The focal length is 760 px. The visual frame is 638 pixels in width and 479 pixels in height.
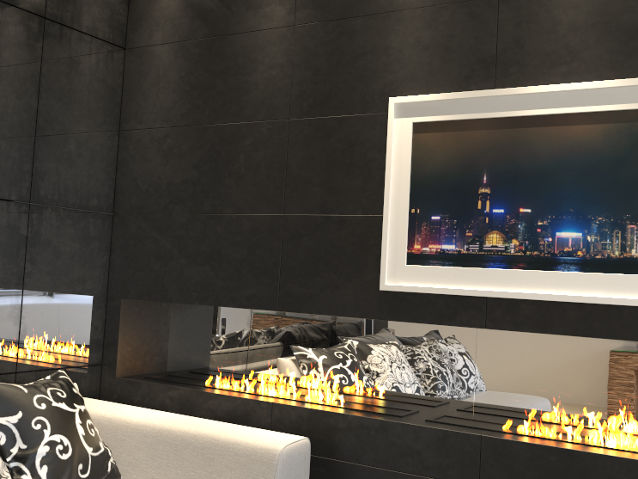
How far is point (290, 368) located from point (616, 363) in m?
1.44

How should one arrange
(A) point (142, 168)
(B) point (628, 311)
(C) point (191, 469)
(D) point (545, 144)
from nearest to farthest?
(B) point (628, 311)
(D) point (545, 144)
(C) point (191, 469)
(A) point (142, 168)

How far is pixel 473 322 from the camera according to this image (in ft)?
9.65

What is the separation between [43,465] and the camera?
2.79m

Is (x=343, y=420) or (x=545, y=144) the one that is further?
(x=343, y=420)

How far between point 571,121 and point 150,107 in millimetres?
2135

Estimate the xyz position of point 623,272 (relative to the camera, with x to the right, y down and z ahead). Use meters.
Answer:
(1.07, 0.12, 2.66)

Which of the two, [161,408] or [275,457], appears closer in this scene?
[275,457]

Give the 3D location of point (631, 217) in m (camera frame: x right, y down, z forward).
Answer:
(1.10, -0.08, 2.66)

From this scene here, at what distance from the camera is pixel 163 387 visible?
12.3ft

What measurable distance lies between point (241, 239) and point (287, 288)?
13.5 inches

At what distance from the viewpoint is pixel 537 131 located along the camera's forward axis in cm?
285

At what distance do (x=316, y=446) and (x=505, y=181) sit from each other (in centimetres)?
137

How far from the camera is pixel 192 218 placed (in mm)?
3717

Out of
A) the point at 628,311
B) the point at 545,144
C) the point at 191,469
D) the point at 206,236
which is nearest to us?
the point at 628,311

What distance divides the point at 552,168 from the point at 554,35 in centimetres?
51

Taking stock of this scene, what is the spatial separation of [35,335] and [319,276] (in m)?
1.39

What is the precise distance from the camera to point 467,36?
3.03m

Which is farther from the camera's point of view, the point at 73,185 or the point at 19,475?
the point at 73,185

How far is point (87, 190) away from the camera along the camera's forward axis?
3848 mm

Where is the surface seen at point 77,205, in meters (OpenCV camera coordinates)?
(-1.19, -0.17, 3.80)

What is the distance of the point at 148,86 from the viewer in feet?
12.9

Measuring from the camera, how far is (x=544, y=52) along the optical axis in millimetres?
2864
